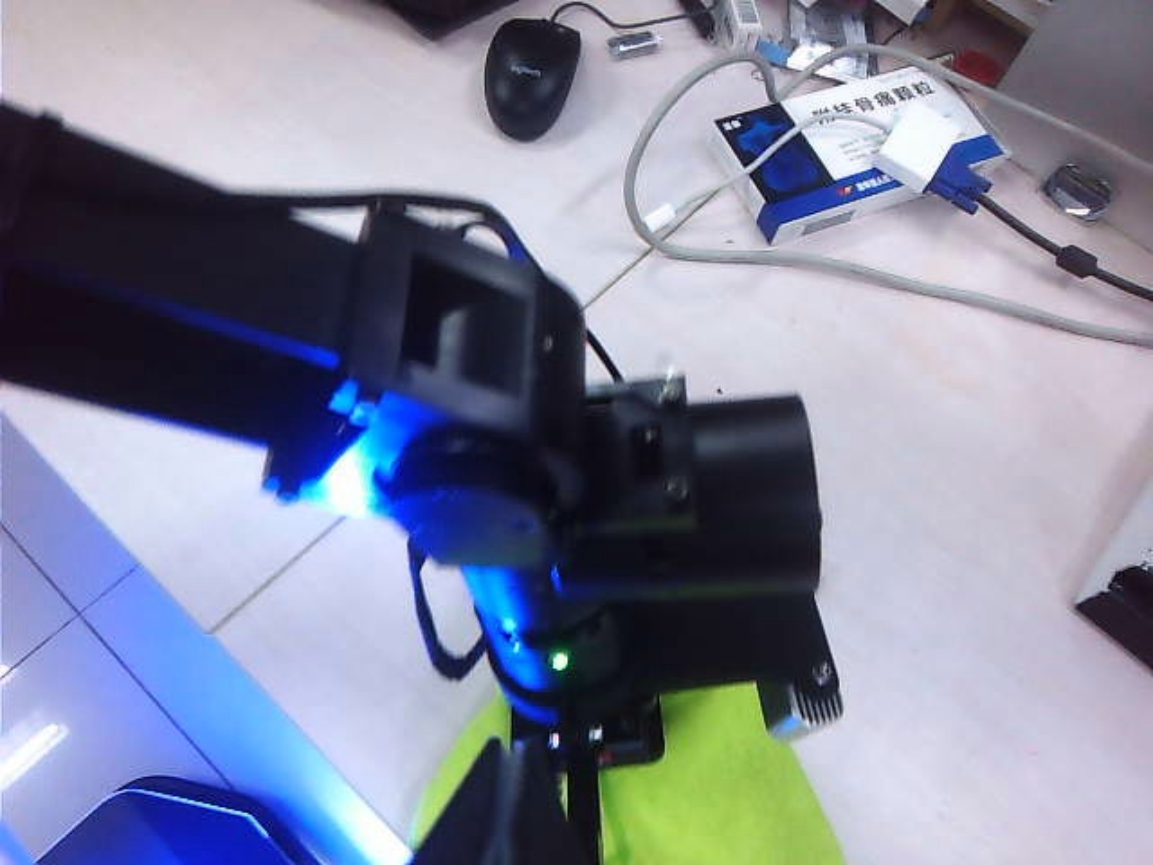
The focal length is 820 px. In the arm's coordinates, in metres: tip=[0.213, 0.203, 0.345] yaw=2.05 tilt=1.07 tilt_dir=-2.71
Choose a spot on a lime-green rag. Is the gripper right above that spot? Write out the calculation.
Lime-green rag: at (726, 797)
Spot straight below the gripper: (503, 857)
Gap right in the picture: about 0.104 m
Gap up in the picture: about 0.028 m
Picture right, in the arm's axes = (cos(yaw), sin(yaw)) = (cos(2.05), sin(2.05)) = (-0.461, 0.887)
Picture up, in the arm's axes = (-sin(yaw), cos(yaw)) = (-0.887, -0.461)
Move = gap right * picture right + gap up * picture up = 0.104 * (-0.461, 0.887) + 0.028 * (-0.887, -0.461) = (-0.073, 0.079) m
Target = tip + move = (0.213, 0.203) + (-0.073, 0.079) = (0.140, 0.282) m
Distance to move = sqrt((-0.073)^2 + 0.079^2) = 0.108 m
Lined up (within 0.02 m)? 0.108 >= 0.02, so no
